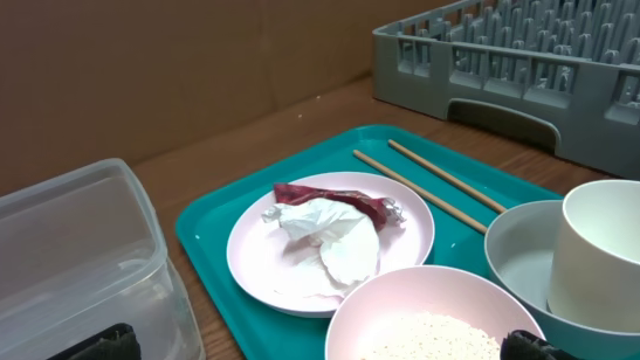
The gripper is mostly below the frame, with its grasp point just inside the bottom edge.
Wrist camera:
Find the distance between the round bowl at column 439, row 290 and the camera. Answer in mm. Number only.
255

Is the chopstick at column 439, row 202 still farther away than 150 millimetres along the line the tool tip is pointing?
Yes

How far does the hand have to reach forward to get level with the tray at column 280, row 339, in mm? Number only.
142

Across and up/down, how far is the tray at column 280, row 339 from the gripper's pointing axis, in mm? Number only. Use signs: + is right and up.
(-30, -139)

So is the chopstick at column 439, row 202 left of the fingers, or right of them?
right

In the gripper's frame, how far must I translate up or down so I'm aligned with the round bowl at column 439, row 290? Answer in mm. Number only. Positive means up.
-88

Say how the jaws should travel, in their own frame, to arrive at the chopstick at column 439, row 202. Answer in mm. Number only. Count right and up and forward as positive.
(116, -84, 269)

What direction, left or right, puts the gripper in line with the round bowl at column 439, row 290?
right

